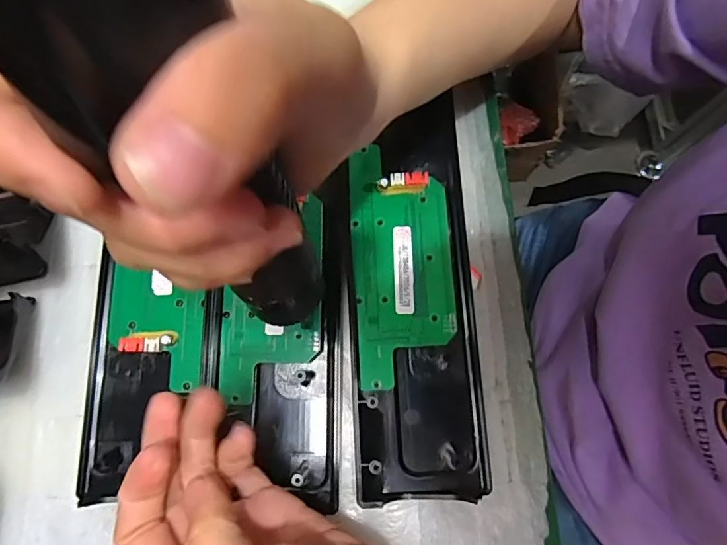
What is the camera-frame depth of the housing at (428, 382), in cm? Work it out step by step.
Opposite edges: (412, 112), (428, 497)
Actual span across the view ≈ 21.3 cm
Apparent span = √((428 - 412)² + (497 - 112)²) = 385 px
Focal length ≈ 490 px
Depth = focal length · actual span / apparent span = 490 · 21.3 / 385 = 27.1 cm
